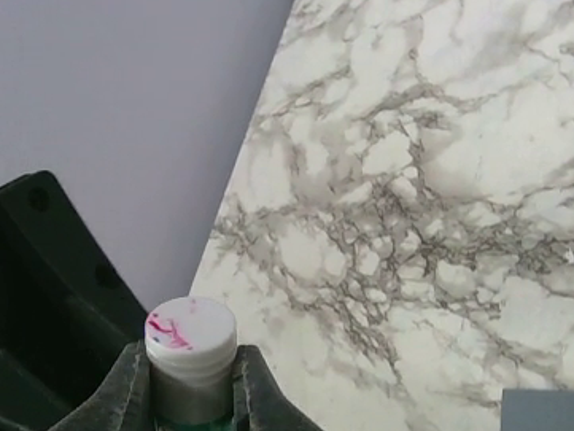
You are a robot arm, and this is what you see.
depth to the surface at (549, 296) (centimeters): 39.6
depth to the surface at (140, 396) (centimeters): 10.6
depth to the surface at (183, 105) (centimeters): 79.2
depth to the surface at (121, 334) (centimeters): 17.5
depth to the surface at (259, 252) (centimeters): 67.3
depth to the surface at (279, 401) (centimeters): 10.3
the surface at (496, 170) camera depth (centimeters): 46.3
